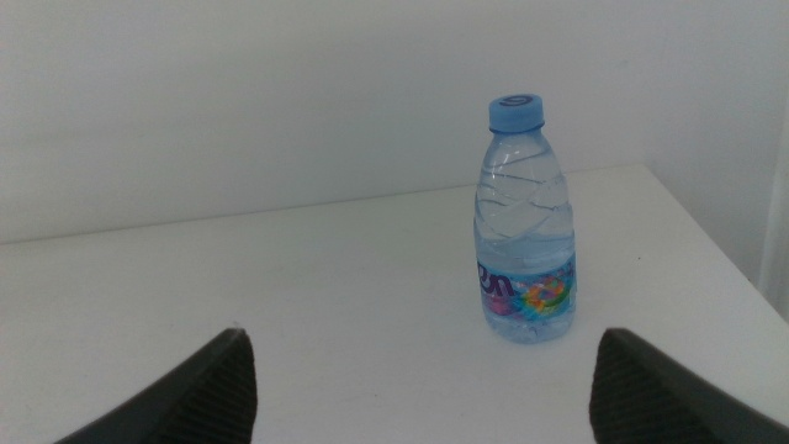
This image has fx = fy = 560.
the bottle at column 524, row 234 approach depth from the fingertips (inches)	8
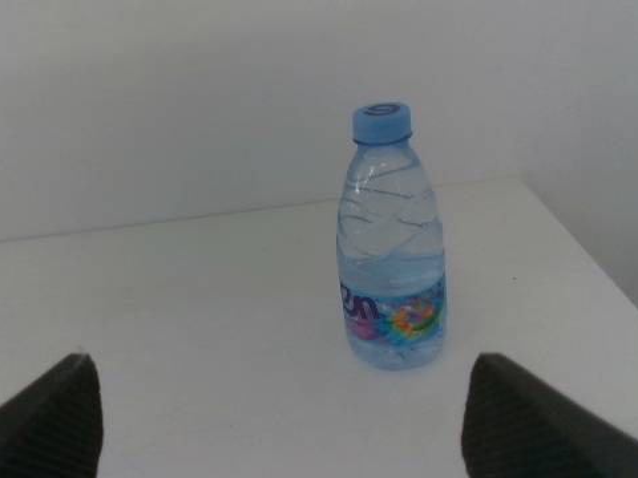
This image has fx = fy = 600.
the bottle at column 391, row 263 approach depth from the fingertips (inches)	8
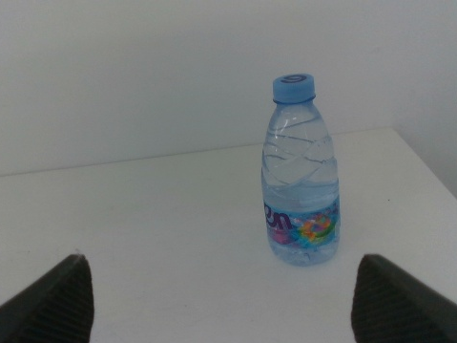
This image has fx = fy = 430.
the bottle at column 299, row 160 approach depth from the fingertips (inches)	8
